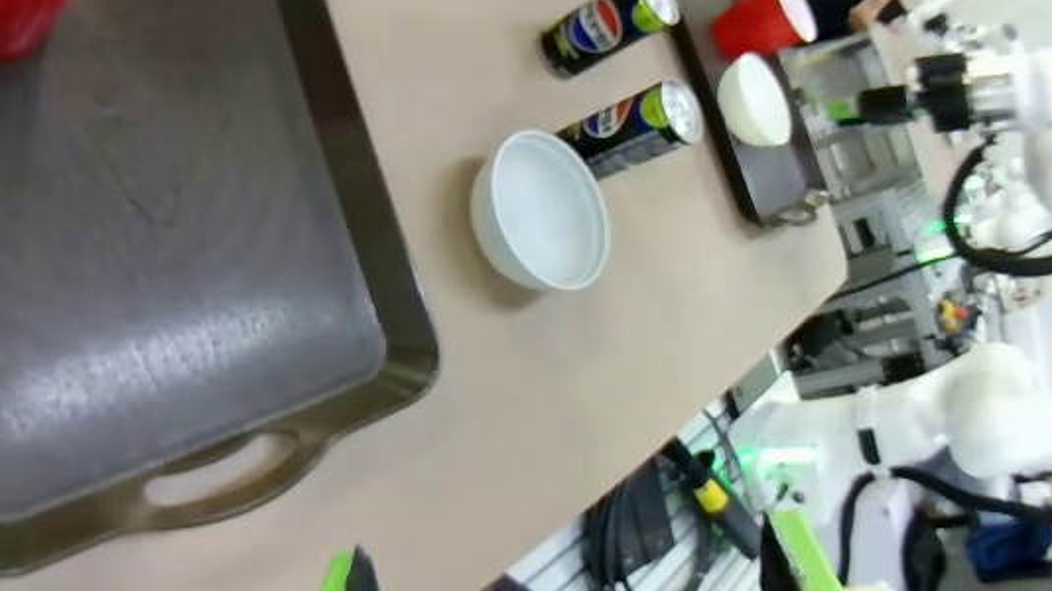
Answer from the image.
The Pepsi can at <633, 123> — real length?

100 mm

What's the distance between the Pepsi can at <633, 123> and the bench at <499, 359>?

195 mm

